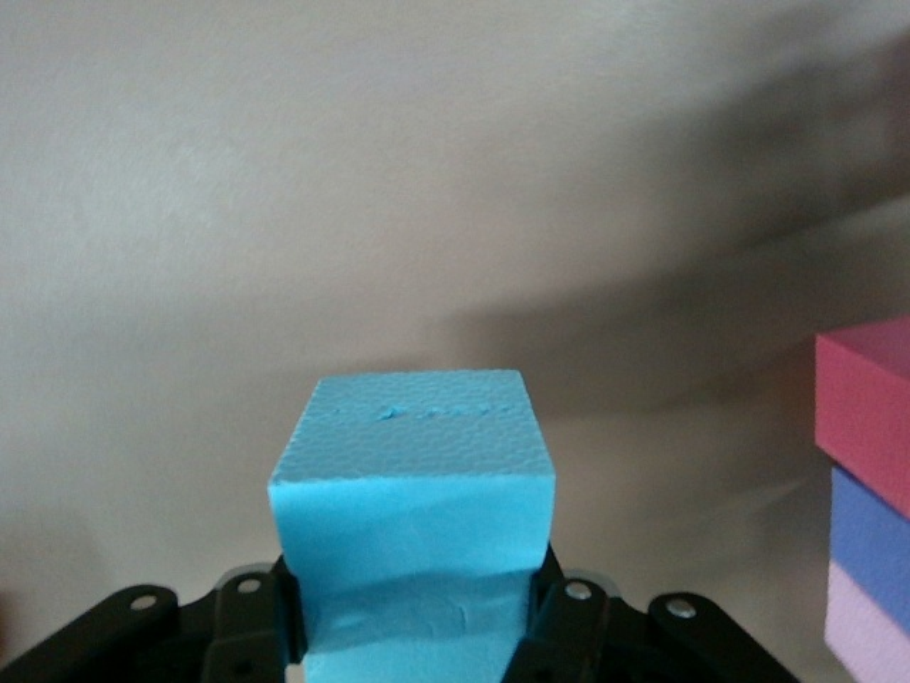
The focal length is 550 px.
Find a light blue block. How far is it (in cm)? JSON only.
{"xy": [413, 487], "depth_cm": 11.0}
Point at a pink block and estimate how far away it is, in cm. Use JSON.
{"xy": [860, 362], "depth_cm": 22.8}
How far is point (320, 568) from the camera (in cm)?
11.9
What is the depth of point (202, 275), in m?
0.236
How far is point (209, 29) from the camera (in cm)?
20.4
